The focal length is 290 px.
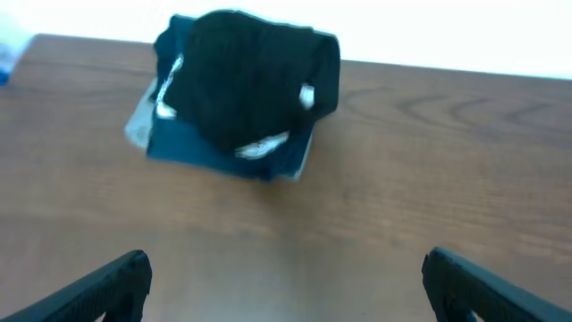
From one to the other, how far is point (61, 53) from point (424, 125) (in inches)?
27.57

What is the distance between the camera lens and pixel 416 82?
0.560 m

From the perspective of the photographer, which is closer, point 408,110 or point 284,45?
point 284,45

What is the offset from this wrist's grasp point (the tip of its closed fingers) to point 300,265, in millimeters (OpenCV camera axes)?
(18, 112, 313)

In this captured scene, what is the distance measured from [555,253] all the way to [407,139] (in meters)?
0.270

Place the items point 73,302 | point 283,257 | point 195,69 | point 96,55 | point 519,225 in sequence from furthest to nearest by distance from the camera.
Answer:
point 96,55 → point 519,225 → point 283,257 → point 195,69 → point 73,302

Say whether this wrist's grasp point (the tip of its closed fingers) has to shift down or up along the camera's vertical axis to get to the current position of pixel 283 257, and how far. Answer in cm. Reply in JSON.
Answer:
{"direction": "down", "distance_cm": 10.2}

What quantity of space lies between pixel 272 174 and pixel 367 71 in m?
0.308

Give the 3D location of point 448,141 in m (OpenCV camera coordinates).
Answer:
(0.280, -0.034, 0.506)

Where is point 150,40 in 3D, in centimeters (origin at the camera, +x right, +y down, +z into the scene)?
(-27.3, -23.9, 57.1)

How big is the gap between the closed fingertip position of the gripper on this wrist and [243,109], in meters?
0.299

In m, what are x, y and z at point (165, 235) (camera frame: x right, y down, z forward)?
(-0.177, 0.107, 0.418)

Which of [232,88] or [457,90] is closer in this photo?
[232,88]

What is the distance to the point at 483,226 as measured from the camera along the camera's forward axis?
0.442 metres

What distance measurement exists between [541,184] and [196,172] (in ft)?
1.861

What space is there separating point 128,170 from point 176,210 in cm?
10.8

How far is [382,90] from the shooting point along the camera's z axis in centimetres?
54.8

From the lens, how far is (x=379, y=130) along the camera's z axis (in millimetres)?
510

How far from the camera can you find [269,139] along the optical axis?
0.393 metres

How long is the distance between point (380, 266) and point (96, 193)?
43.7 centimetres

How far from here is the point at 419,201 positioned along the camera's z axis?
1.496 ft

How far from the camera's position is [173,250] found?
0.409 m

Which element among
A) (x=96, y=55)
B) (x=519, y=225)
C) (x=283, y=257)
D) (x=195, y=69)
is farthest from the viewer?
(x=96, y=55)

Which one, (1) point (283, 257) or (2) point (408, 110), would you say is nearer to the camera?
(1) point (283, 257)

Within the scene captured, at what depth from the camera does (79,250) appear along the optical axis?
0.404m

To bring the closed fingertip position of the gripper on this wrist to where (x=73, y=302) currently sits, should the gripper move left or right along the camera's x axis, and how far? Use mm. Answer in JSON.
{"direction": "left", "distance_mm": 45}

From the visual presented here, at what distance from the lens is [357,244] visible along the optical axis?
423 millimetres
